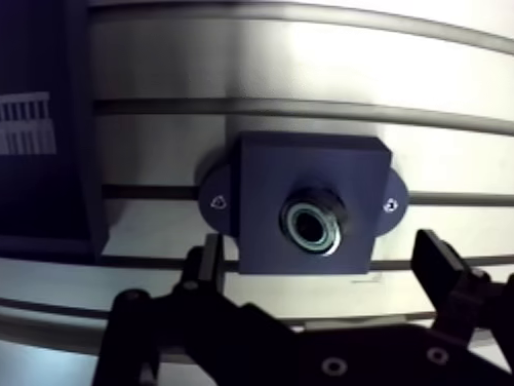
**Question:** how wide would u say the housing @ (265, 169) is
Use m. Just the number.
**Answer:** 0.078

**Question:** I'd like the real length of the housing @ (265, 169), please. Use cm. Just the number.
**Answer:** 11.9

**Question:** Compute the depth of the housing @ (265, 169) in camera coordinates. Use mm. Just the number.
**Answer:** 188

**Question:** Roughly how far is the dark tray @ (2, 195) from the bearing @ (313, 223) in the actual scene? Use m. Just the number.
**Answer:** 0.186

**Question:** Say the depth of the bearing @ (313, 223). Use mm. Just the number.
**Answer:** 195

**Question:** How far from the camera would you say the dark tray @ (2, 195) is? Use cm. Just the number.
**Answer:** 20.9

